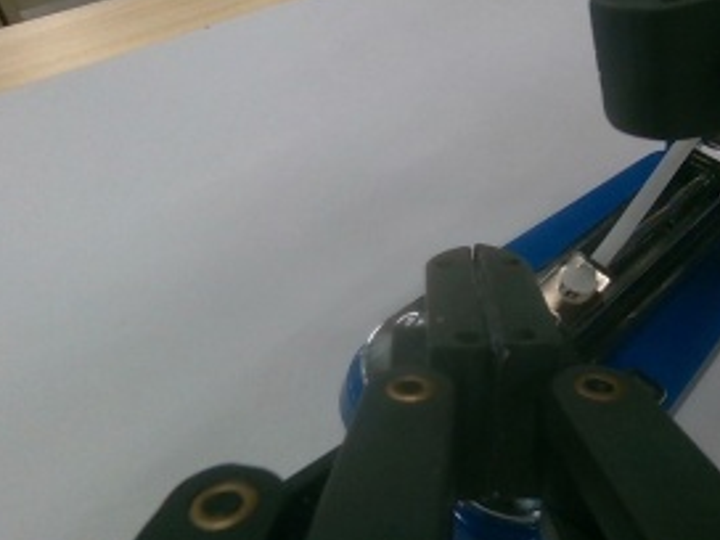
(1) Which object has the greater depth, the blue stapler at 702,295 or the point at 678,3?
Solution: In terms of distance to the camera, between the blue stapler at 702,295 and the point at 678,3 the larger belongs to the blue stapler at 702,295.
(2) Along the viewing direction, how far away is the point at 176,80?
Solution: In camera coordinates, the point at 176,80 has a depth of 22 centimetres.
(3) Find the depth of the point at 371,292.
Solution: The camera is separated from the point at 371,292 by 15 centimetres.
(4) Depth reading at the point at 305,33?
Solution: The point at 305,33 appears at a camera distance of 25 centimetres.
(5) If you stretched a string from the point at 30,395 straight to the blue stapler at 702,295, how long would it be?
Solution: In the real scene, the point at 30,395 and the blue stapler at 702,295 are separated by 16 centimetres, point to point.
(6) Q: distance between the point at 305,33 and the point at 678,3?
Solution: The 3D distance between the point at 305,33 and the point at 678,3 comes to 20 centimetres.
